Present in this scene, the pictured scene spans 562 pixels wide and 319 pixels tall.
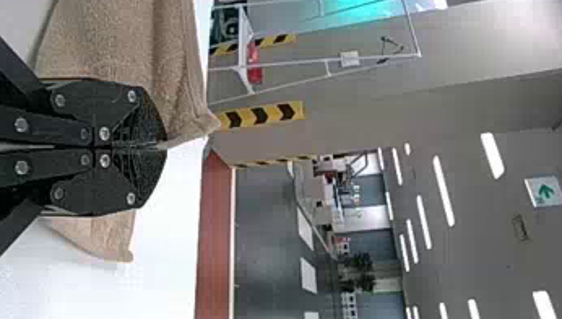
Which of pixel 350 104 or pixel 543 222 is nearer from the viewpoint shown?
pixel 350 104

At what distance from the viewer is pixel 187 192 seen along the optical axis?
0.536m

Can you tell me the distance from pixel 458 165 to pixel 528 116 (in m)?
2.935

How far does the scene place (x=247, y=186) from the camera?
387.4cm

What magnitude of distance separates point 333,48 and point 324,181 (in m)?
5.309

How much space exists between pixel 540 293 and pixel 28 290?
13.683ft

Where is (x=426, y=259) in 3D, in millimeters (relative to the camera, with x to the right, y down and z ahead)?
(3566, 2448, 8682)

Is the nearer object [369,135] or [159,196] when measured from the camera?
[159,196]

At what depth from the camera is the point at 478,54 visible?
221.6cm

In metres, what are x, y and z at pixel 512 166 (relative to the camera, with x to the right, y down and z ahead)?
(2.337, 0.074, 3.516)

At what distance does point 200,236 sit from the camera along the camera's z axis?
8.346 ft

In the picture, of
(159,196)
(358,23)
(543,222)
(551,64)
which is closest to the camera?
(159,196)

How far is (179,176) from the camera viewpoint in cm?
52.1

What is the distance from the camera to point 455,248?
19.844ft

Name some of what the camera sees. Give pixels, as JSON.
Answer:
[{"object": "towel", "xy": [122, 25]}]

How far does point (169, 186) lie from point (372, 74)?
208.6 centimetres

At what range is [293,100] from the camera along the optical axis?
7.914 ft

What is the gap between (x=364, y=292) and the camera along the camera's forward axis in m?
14.124
